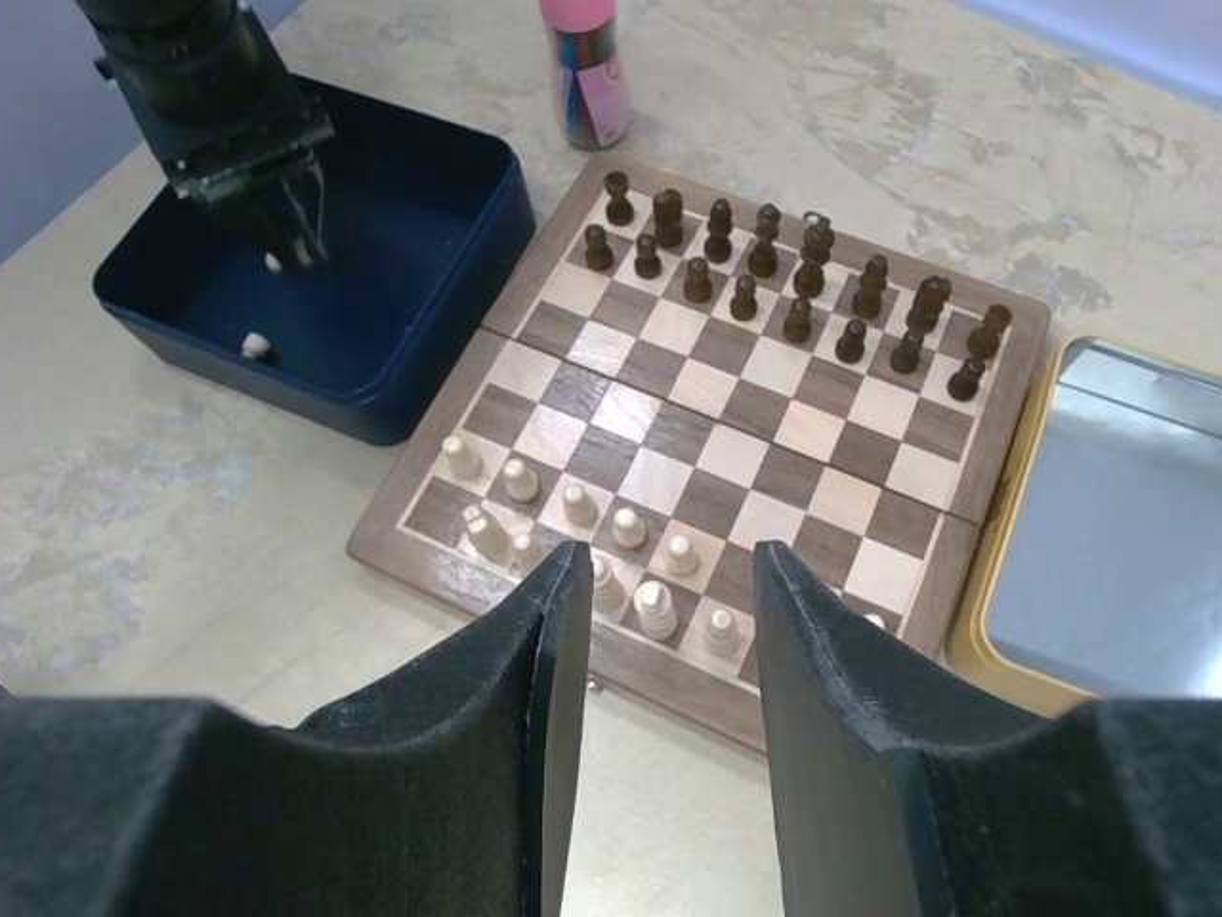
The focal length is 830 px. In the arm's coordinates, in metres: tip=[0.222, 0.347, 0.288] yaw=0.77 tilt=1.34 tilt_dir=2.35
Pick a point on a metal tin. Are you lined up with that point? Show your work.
Metal tin: at (1201, 562)
Going straight down, the gripper lands at: (697, 751)
Error right in the picture: about 0.265 m
Error up in the picture: about 0.090 m
Picture right, in the arm's axes = (cos(yaw), sin(yaw)) = (cos(0.77), sin(0.77)) = (0.718, 0.696)
Picture up, in the arm's axes = (-sin(yaw), cos(yaw)) = (-0.696, 0.718)
Move = error right * picture right + error up * picture up = 0.265 * (0.718, 0.696) + 0.090 * (-0.696, 0.718) = (0.128, 0.249) m
New position = tip + move = (0.222, 0.347) + (0.128, 0.249) = (0.350, 0.596) m
Distance to move = sqrt(0.128^2 + 0.249^2) = 0.280 m
Lined up (within 0.02 m)? 0.280 >= 0.02, so no
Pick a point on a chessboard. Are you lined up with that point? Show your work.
Chessboard: at (661, 405)
Going straight down, the gripper lands at: (697, 751)
Error right in the picture: about -0.016 m
Error up in the picture: about 0.172 m
Picture right, in the arm's axes = (cos(yaw), sin(yaw)) = (cos(0.77), sin(0.77)) = (0.718, 0.696)
Picture up, in the arm's axes = (-sin(yaw), cos(yaw)) = (-0.696, 0.718)
Move = error right * picture right + error up * picture up = -0.016 * (0.718, 0.696) + 0.172 * (-0.696, 0.718) = (-0.131, 0.112) m
New position = tip + move = (0.222, 0.347) + (-0.131, 0.112) = (0.091, 0.459) m
Distance to move = sqrt((-0.131)^2 + 0.112^2) = 0.172 m
Lined up (within 0.02 m)? 0.172 >= 0.02, so no
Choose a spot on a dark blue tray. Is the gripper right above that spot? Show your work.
Dark blue tray: at (369, 325)
Going straight down, the gripper lands at: (697, 751)
Error right in the picture: about -0.193 m
Error up in the picture: about 0.242 m
Picture right, in the arm's axes = (cos(yaw), sin(yaw)) = (cos(0.77), sin(0.77)) = (0.718, 0.696)
Picture up, in the arm's axes = (-sin(yaw), cos(yaw)) = (-0.696, 0.718)
Move = error right * picture right + error up * picture up = -0.193 * (0.718, 0.696) + 0.242 * (-0.696, 0.718) = (-0.307, 0.039) m
New position = tip + move = (0.222, 0.347) + (-0.307, 0.039) = (-0.085, 0.386) m
Distance to move = sqrt((-0.307)^2 + 0.039^2) = 0.309 m
Lined up (within 0.02 m)? 0.309 >= 0.02, so no
